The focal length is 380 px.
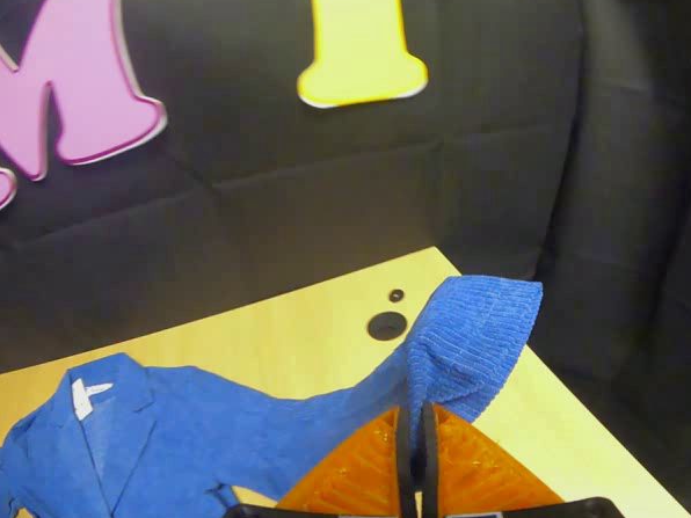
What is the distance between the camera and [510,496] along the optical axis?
69 millimetres

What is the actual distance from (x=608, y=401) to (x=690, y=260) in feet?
1.518

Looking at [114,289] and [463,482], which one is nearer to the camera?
[463,482]

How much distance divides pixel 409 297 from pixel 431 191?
188 mm

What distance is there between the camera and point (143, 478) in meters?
0.304

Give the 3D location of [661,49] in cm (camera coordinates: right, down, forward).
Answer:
(48.2, -39.8, 33.4)

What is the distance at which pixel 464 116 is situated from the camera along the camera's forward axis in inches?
18.92

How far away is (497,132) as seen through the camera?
512mm

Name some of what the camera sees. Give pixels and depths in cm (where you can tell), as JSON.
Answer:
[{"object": "blue garment", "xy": [153, 464], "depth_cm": 32.5}, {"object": "sleeve", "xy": [466, 348]}, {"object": "wooden table", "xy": [582, 464], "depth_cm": 24.2}]

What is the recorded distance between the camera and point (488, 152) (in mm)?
533

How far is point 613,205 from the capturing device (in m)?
0.548

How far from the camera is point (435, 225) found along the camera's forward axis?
0.604m

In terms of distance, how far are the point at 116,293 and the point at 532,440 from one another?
1.987ft

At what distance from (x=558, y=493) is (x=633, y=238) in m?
0.550

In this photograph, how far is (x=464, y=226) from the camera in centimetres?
62.5

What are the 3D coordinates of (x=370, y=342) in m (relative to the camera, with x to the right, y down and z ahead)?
(0.031, 0.125, 0.478)

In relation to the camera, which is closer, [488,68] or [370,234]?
[488,68]

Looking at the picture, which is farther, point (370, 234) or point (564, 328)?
point (564, 328)
